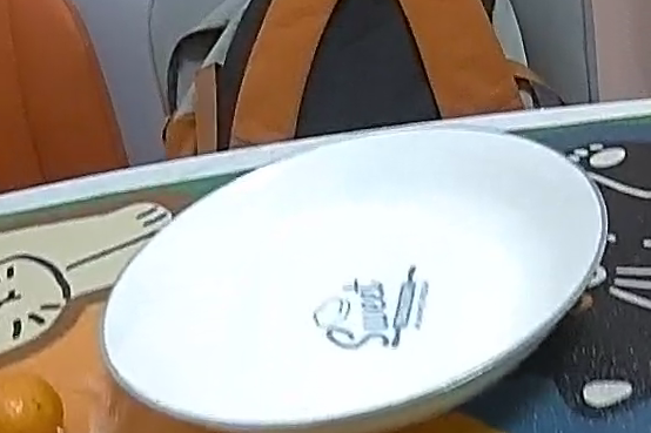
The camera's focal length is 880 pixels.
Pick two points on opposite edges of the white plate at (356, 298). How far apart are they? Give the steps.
Physical size ≈ 20.1 cm
Opposite edges: (109, 369), (603, 205)
Size in the image = √((603 - 109)² + (369 - 205)²) = 521 px
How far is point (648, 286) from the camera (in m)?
0.342
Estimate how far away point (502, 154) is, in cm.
38.9
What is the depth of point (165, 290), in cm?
39.2
